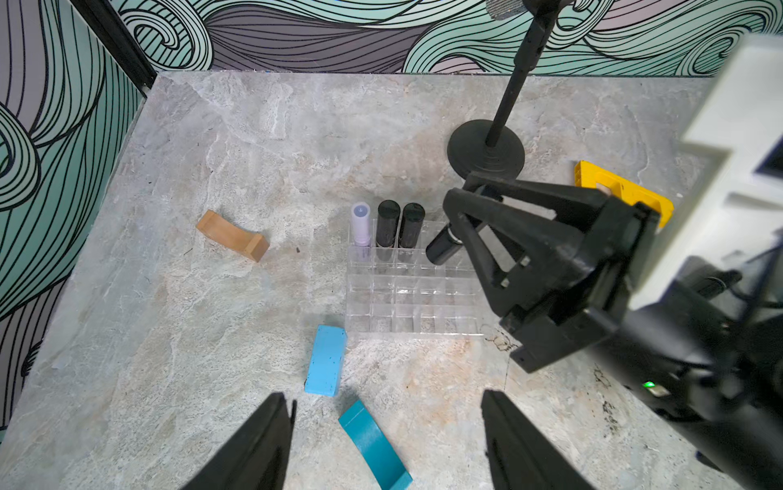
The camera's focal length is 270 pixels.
(1) An arrow drawn on the photo from the wooden block at (246,242) to the teal block at (390,472) points which way horizontally, left or right?
Solution: Right.
(2) Assuming the lens faces north, is the teal block at (390,472) east or west of the wooden block at (246,242)?
Solution: East.
